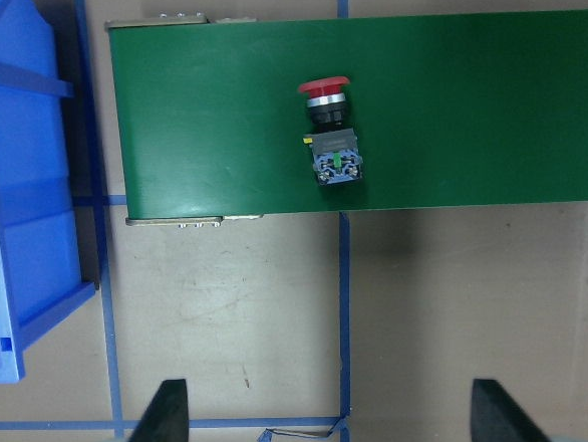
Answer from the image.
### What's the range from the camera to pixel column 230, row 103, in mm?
371

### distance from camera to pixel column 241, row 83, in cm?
36.9

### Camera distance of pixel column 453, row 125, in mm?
371

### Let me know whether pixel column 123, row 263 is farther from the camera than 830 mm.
No

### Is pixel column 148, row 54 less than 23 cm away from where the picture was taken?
No

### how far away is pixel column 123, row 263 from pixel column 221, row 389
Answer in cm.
16.4

